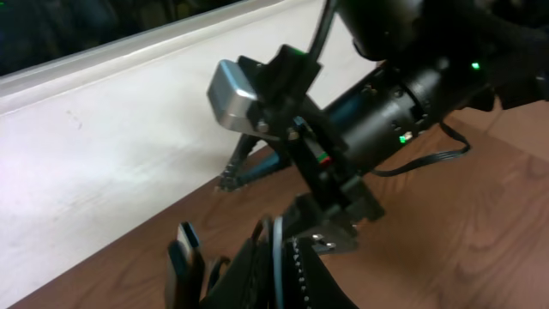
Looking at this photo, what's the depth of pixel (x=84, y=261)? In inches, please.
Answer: about 23.2 inches
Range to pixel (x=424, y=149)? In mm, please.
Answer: about 794 millimetres
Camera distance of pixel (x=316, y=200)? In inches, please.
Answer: about 6.8 inches
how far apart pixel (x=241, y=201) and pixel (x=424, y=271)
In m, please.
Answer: about 0.425 metres
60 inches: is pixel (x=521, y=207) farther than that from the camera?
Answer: no
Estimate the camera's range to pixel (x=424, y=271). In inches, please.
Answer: about 22.2 inches
